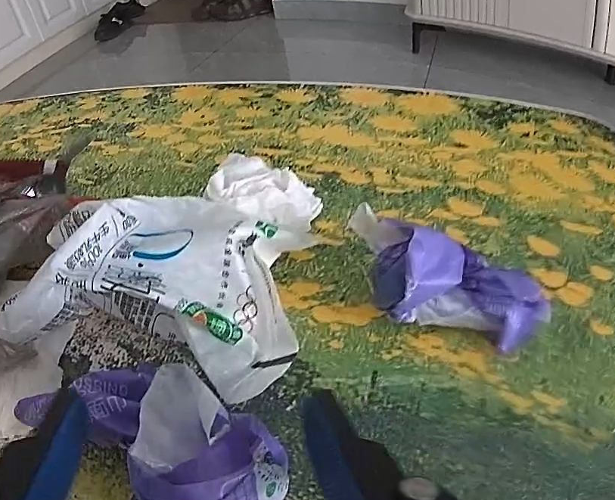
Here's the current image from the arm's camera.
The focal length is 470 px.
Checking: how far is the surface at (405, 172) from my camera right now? Around 24.1 centimeters.
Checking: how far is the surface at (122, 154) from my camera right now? Around 28.1 centimeters.
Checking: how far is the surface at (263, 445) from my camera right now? Around 10.2 centimeters.
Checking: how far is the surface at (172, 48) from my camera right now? Around 172.5 centimeters.
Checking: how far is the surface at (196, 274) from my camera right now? Around 15.6 centimeters.
